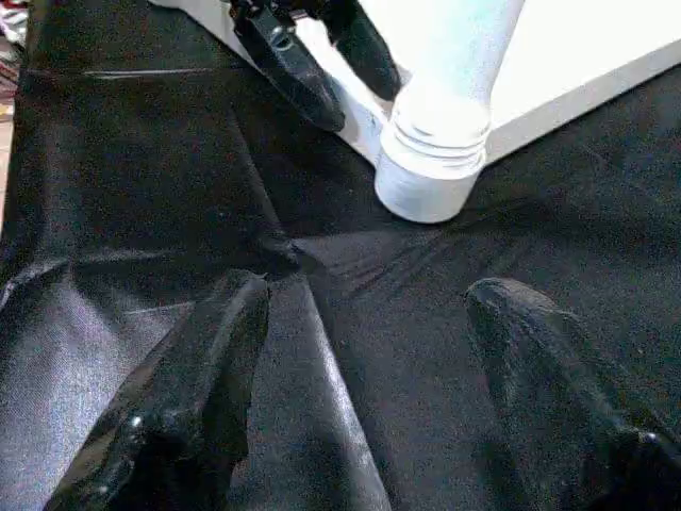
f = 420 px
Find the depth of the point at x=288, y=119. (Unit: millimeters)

257mm

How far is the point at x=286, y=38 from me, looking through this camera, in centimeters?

20.5cm

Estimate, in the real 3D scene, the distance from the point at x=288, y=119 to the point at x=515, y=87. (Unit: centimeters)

17.3cm

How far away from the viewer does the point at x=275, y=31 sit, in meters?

0.205m

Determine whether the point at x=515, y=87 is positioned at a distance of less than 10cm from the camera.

no

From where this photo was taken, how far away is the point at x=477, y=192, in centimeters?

23.0cm

